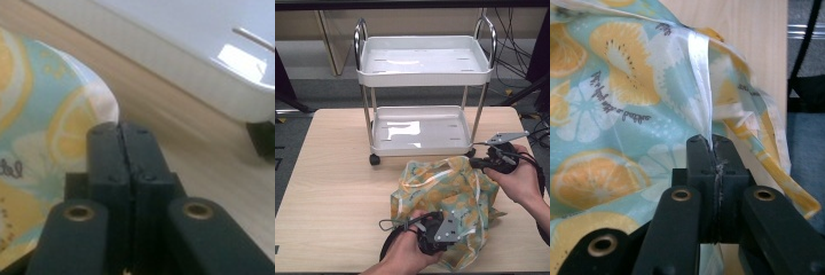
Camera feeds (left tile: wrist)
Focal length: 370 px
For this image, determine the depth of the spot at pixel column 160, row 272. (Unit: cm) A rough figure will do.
8cm
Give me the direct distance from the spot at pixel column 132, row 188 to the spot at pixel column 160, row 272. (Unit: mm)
19mm
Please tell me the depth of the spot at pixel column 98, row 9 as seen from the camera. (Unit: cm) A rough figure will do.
22cm
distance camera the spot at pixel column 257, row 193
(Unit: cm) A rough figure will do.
25cm
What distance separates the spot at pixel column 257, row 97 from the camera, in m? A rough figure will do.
0.21m
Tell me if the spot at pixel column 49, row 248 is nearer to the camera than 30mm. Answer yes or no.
no
